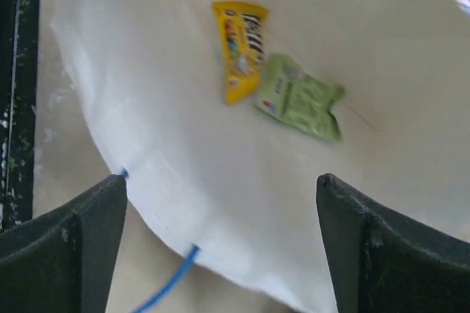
Depth-wise, along the approach, the green pack at pixel <300, 98> lies in front of the fingers by 22.7 cm.
Compared with the fingertips, the yellow pack at pixel <240, 48> sits off to the side by 1.8 cm right.
Relative to the jaws, the side-to-side position of the bag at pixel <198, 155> is 2.3 cm left.
The gripper's remaining advance to be level with the yellow pack at pixel <240, 48> is 25.8 cm.
Horizontally, the green pack at pixel <300, 98> is offset from the gripper to the right.
